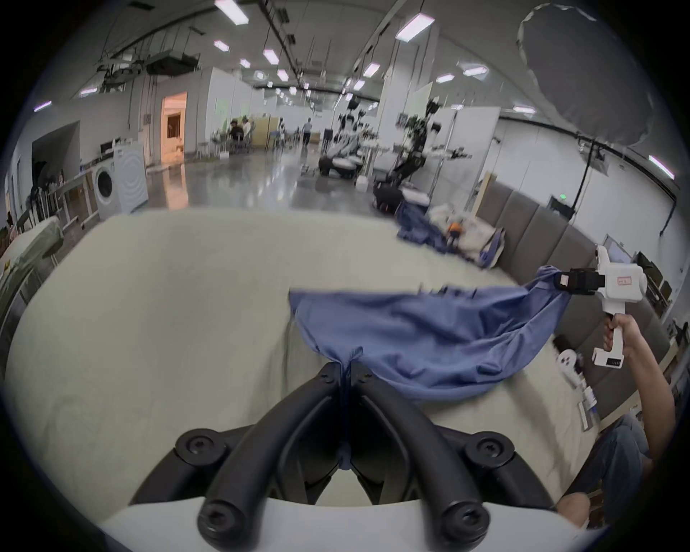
(1) how far behind the spot at pixel 384,269, depth-wise, is the spot at pixel 325,174? I need it in centimetres.
Solution: 297.7
(2) how far behind the spot at pixel 503,397, depth-wise, is the spot at pixel 354,164? I need it in centimetres.
Solution: 327.6
(3) how far behind the spot at pixel 195,419, depth-wise, is the spot at pixel 513,205? I need it in centimetres.
Solution: 47.3
